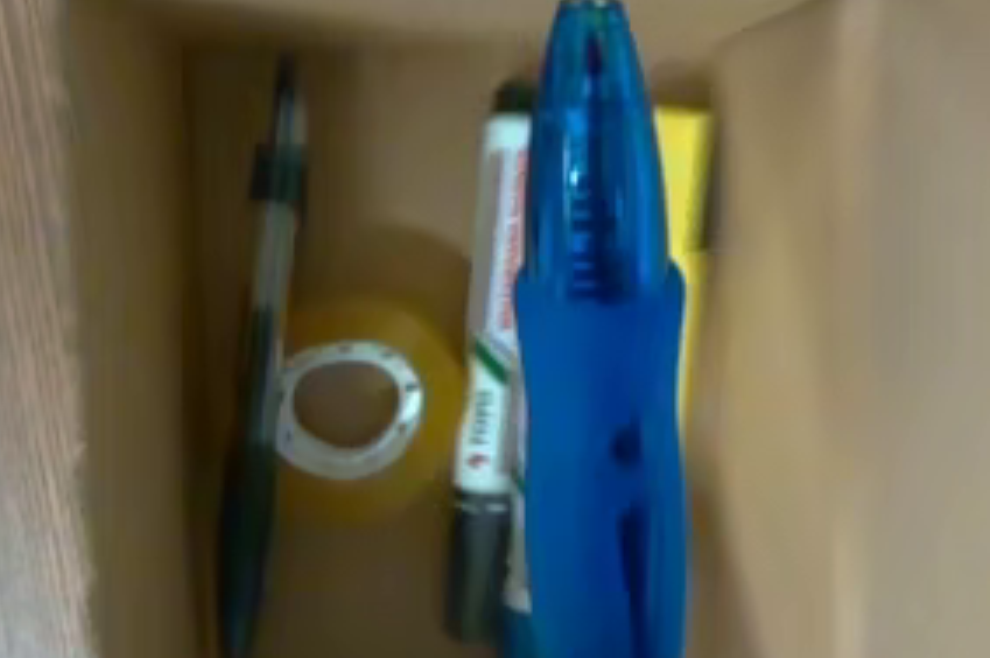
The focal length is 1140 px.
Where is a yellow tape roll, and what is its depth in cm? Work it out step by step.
Pixel: (344, 481)
Edge pixels: (362, 524), (379, 301)
Apparent size = √((379 - 362)² + (524 - 301)²) = 224 px
True size ≈ 5.6 cm
Distance = focal length × true size / apparent size = 1140 × 5.6 / 224 = 28.5 cm
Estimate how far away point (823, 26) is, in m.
0.21
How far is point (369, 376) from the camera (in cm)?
28.2
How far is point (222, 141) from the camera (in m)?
0.28
